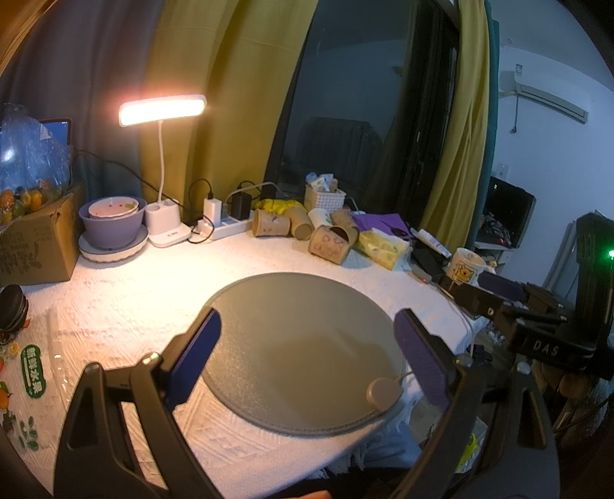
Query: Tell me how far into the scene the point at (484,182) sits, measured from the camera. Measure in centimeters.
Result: Close to 97.3 centimeters.
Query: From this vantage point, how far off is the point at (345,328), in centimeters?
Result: Estimated at 35.5 centimeters.
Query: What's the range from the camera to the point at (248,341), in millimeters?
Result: It's roughly 298 millimeters from the lens.
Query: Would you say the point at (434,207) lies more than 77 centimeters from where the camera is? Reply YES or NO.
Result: YES
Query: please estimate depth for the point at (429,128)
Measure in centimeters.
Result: Estimated at 104.5 centimeters.
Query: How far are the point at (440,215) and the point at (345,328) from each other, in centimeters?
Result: They're about 107.1 centimeters apart.
